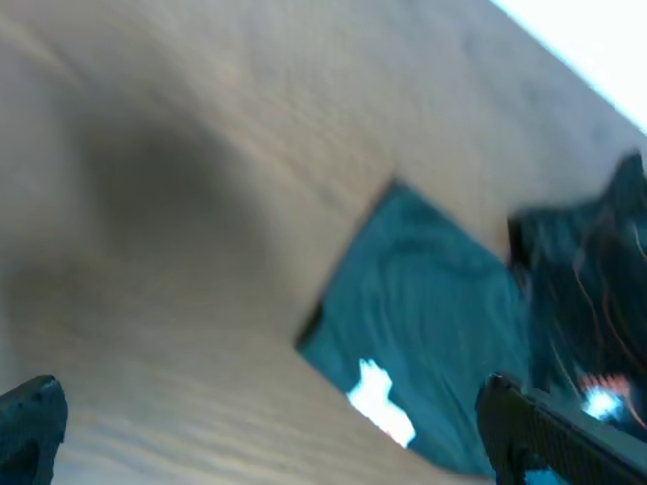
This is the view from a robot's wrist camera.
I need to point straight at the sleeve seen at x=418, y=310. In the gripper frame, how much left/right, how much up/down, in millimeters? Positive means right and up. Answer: (109, -115)
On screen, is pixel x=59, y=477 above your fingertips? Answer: no
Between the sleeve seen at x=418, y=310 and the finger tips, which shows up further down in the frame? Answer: the finger tips
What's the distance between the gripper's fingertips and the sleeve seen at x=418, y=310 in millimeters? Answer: 254
